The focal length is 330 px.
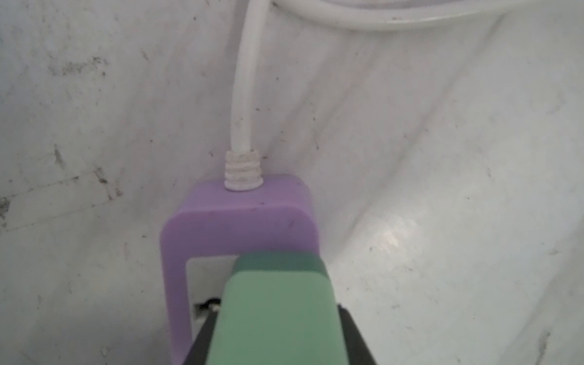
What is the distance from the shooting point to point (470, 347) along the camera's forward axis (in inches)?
5.88

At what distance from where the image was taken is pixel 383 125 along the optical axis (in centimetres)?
12.6

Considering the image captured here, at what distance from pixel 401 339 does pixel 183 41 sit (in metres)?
0.141

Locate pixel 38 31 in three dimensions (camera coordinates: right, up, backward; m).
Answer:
(-0.095, 0.053, -0.113)

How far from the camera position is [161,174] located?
0.418 ft

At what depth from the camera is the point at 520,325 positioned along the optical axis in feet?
0.485

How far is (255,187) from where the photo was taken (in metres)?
0.113

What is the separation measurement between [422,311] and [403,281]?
0.015 meters

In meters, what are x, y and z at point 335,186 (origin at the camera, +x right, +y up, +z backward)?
(0.016, -0.001, -0.131)

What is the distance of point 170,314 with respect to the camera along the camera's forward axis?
10.6 cm

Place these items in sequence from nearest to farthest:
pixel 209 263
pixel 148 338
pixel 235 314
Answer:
pixel 235 314, pixel 209 263, pixel 148 338

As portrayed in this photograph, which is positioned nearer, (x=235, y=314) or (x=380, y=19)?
(x=235, y=314)

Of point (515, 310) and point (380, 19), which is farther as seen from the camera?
point (515, 310)

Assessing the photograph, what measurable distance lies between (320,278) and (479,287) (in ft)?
0.287

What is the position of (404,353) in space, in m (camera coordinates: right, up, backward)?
(0.046, -0.065, -0.149)

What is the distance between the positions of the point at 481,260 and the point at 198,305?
10.9 cm

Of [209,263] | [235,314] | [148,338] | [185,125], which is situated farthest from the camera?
[148,338]

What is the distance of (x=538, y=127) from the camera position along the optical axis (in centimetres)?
12.8

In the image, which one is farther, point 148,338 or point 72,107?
point 148,338

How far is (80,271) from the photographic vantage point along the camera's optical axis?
0.136 m

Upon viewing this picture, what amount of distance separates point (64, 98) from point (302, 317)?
0.374ft

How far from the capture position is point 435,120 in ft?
0.414

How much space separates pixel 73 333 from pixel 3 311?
30mm
